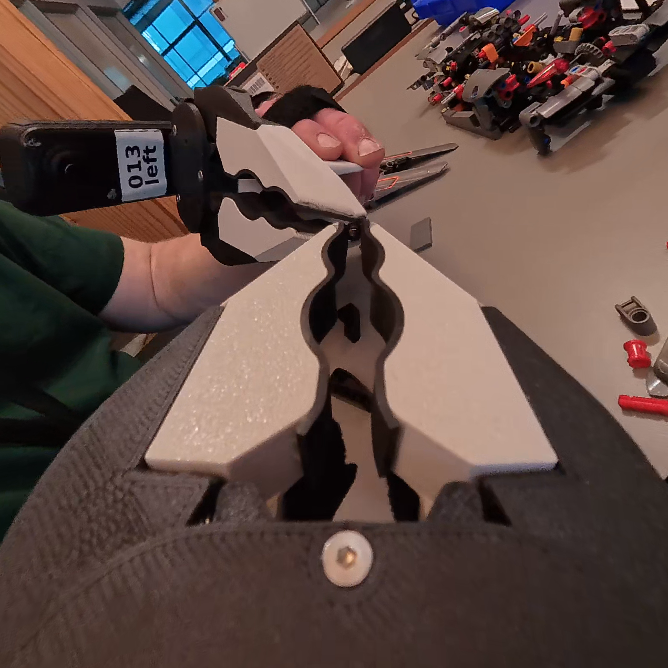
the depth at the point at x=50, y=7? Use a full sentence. The depth of the point at x=50, y=7 is 363.0 centimetres.
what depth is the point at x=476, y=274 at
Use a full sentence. The range from the camera to the point at x=476, y=274 is 23.7 centimetres.
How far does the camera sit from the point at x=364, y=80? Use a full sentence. The depth of the point at x=364, y=80 is 72.8 centimetres.
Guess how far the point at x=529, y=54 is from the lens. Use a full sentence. The range from the camera to the point at x=529, y=54 is 28.5 centimetres.
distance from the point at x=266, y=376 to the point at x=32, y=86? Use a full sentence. From the point at x=266, y=376 to the point at x=32, y=86 it is 82.7 centimetres.
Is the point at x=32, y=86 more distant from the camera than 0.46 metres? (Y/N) Y
